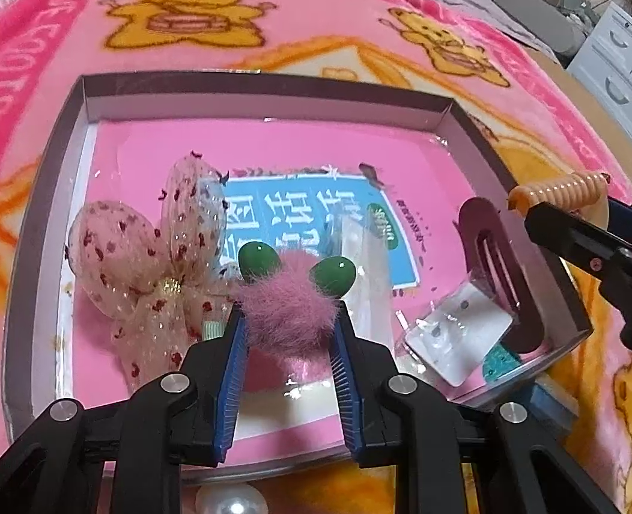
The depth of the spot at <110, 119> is 21.3 centimetres.
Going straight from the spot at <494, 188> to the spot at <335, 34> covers 25.8 centimetres.
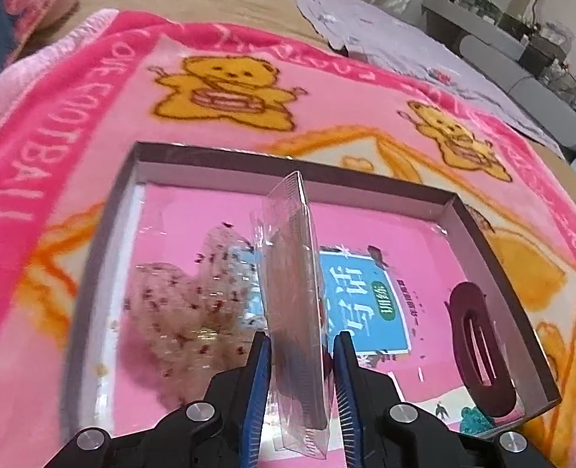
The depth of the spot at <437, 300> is 27.1 centimetres.
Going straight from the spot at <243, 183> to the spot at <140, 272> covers 14.8 centimetres.
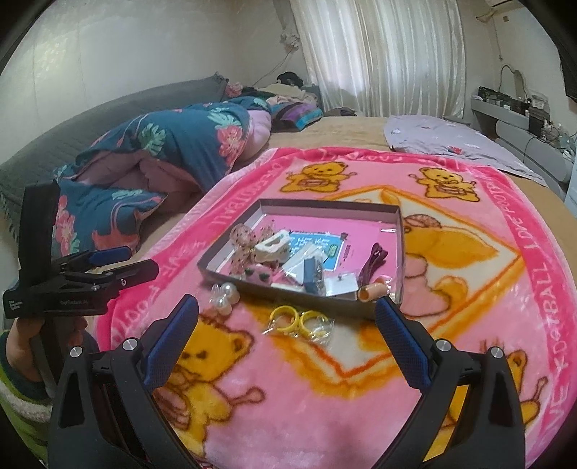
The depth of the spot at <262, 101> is 109.3 centimetres.
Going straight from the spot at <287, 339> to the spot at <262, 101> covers 124.4 centimetres.
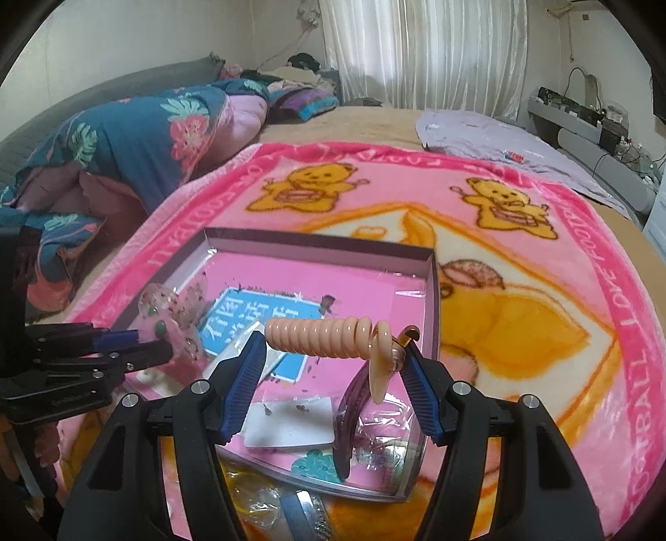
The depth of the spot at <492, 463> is 12.0 centimetres.
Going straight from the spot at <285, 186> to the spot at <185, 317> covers 33.4 centimetres.
